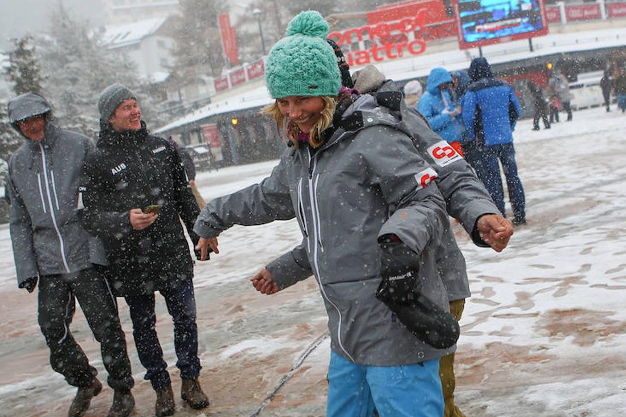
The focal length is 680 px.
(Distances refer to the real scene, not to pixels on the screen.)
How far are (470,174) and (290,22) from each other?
86cm

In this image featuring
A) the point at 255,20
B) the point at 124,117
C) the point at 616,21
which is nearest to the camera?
the point at 124,117

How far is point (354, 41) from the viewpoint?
3388 centimetres

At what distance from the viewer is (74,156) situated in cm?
401

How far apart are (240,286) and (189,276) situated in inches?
126

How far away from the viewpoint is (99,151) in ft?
12.3

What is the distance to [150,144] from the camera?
12.7ft

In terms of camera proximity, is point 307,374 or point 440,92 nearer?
point 307,374

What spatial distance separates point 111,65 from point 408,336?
44.0m

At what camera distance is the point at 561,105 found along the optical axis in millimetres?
27117

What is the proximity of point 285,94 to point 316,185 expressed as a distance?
32 cm

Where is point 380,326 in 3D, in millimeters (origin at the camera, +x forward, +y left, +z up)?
(2122, -209, -363)

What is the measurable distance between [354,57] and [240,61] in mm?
23233

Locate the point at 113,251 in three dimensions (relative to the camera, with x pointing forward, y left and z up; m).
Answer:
(3.77, 1.10, -0.24)

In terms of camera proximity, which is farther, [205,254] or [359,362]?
[205,254]

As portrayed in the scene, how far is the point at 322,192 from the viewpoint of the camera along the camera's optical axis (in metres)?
2.21

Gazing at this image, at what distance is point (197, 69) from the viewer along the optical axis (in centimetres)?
6079

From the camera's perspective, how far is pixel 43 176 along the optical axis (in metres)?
3.92

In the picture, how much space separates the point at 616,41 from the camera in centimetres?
3230

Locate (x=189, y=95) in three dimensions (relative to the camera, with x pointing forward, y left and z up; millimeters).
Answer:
(59886, 10852, 9880)

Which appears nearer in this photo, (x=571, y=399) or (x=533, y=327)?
(x=571, y=399)

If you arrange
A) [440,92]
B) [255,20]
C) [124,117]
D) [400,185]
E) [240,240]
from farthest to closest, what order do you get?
1. [255,20]
2. [240,240]
3. [440,92]
4. [124,117]
5. [400,185]

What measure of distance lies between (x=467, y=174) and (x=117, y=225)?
204cm
